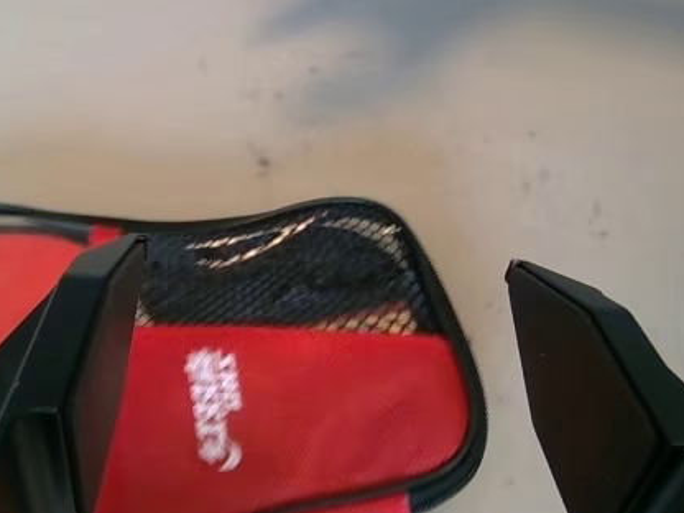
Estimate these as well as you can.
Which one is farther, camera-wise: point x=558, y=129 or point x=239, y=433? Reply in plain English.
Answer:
From the camera's viewpoint, the farther of point x=558, y=129 and point x=239, y=433 is point x=558, y=129.
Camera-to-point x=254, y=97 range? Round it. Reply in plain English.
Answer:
Measured from the camera, point x=254, y=97 is 33 cm away.
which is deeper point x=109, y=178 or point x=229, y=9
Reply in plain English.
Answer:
Comparing how far point x=109, y=178 and point x=229, y=9 are from the camera, the farther is point x=229, y=9.
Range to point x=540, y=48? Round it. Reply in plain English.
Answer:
In this image, the depth of point x=540, y=48 is roughly 38 cm.
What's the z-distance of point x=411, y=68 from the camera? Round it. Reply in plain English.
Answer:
Seen from the camera, point x=411, y=68 lies at a depth of 36 cm.
